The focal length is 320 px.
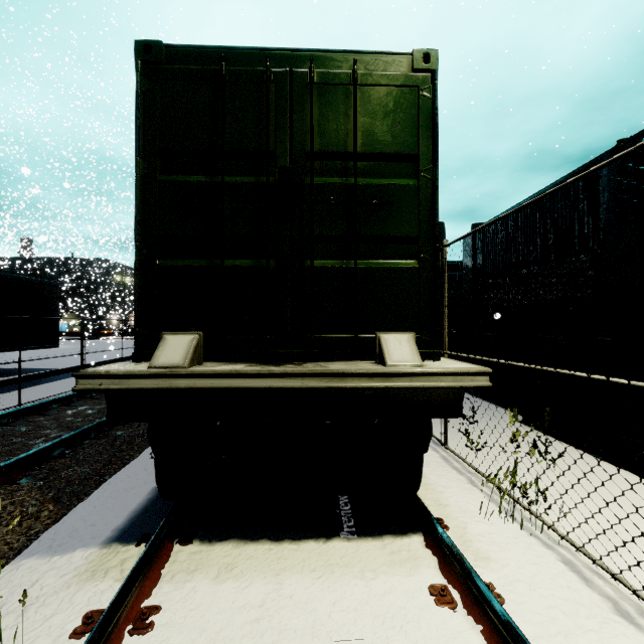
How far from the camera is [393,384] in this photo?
226 cm

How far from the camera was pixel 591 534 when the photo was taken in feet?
9.57

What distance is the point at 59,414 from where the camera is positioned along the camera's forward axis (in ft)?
21.3

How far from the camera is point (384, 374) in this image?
2264 mm

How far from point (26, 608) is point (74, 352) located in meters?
24.9

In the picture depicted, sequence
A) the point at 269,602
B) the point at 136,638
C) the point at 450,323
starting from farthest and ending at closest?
the point at 450,323 > the point at 269,602 > the point at 136,638

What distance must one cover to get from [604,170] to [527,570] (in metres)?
10.8

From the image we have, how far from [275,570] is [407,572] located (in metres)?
0.92

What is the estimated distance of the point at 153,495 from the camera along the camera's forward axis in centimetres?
327

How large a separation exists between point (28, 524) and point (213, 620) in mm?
2349

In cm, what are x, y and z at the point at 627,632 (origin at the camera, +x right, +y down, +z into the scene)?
(175, 178, 185)

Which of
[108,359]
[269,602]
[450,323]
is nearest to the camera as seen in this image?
[269,602]

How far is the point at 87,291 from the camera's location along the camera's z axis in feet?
190

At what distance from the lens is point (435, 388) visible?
2277 millimetres

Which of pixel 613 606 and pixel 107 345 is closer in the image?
pixel 613 606

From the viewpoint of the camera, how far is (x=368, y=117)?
278cm

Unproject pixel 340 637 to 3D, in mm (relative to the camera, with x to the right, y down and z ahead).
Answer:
(102, 1734, 1770)

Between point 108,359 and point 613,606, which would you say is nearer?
point 613,606

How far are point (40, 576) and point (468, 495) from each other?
11.9 feet

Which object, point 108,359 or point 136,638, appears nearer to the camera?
point 136,638

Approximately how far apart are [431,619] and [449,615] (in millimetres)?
120

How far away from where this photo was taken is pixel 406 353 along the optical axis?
2.41 m

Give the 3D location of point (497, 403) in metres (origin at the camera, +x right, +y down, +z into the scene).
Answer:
(4.24, 1.95, 7.77)
